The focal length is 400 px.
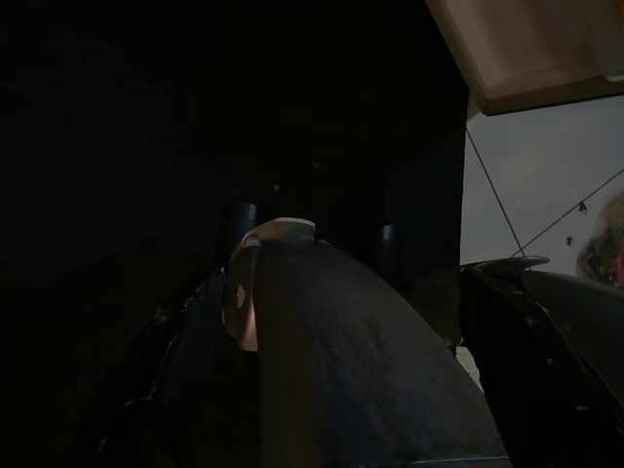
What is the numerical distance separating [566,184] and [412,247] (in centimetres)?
39.8

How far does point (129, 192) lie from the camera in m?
0.552

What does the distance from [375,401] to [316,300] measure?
0.049 m

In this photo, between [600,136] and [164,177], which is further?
[600,136]

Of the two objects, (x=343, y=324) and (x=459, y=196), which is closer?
(x=343, y=324)

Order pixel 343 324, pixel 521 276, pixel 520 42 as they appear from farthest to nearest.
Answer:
pixel 520 42
pixel 521 276
pixel 343 324

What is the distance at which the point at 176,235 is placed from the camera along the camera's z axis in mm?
577

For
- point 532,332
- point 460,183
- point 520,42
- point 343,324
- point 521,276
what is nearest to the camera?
point 532,332

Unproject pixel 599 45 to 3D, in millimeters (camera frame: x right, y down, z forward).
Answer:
(251, -168, 353)

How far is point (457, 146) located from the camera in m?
0.710

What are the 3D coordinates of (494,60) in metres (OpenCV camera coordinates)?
(0.244, -0.237, 0.543)

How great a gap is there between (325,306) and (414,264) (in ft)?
1.948

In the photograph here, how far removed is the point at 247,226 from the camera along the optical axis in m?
0.594

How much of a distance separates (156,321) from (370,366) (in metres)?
0.058

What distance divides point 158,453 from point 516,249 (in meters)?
0.850

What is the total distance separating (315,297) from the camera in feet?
0.472

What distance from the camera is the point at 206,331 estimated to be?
0.094m

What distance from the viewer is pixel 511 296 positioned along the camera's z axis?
8.6cm

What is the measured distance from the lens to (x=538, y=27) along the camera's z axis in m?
0.457

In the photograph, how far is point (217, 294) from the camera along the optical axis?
107 mm

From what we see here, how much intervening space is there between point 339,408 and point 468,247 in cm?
71.0

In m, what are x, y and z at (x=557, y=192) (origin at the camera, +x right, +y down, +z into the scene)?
(0.499, -0.085, 0.821)

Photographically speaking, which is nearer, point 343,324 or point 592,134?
point 343,324
